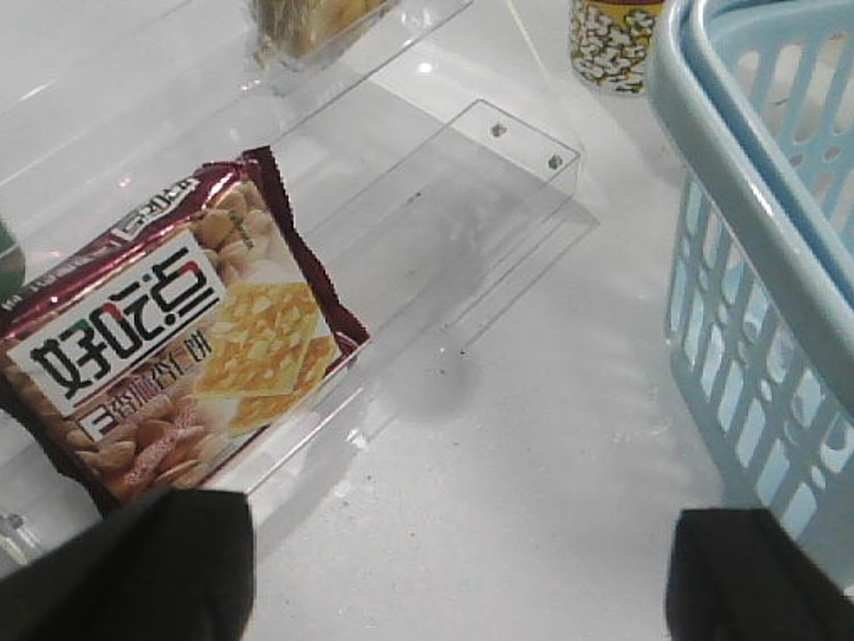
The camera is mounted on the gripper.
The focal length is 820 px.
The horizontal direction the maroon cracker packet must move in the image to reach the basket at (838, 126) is right.
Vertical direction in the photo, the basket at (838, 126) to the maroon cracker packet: down.
